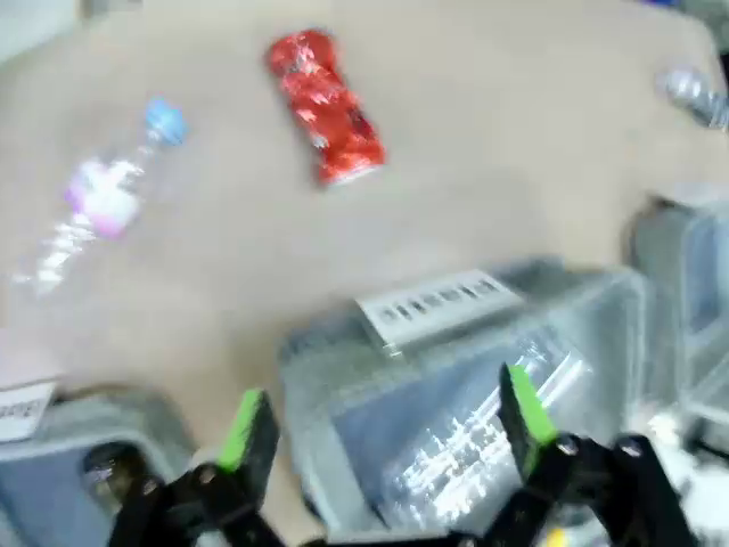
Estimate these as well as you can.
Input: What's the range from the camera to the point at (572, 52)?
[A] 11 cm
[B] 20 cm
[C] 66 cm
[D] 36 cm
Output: [D] 36 cm
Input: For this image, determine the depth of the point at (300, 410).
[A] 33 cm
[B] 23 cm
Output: [B] 23 cm
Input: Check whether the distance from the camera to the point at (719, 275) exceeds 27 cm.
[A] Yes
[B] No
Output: [A] Yes
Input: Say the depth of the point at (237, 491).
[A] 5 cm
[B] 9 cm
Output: [B] 9 cm
